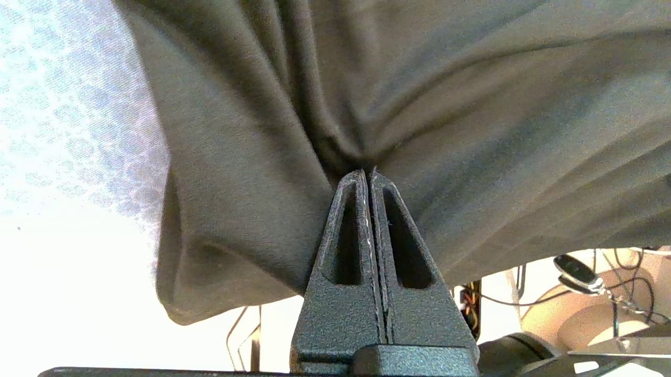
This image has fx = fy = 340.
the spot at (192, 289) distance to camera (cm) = 12.0
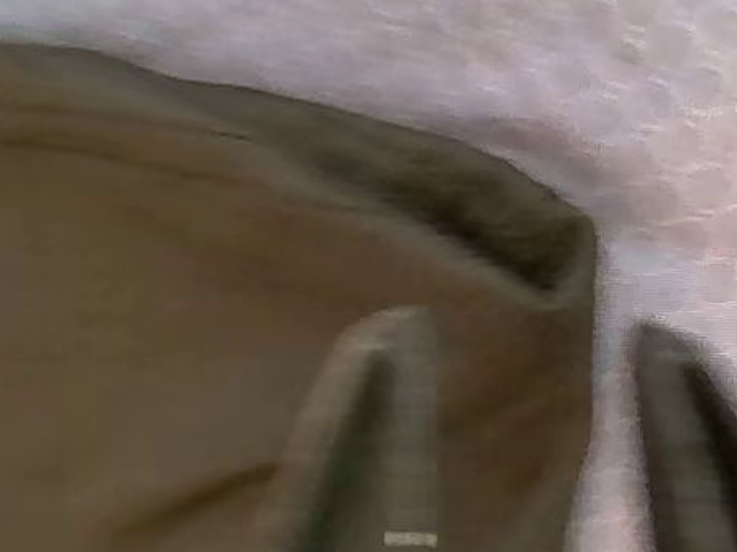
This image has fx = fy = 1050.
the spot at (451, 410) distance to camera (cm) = 15.6
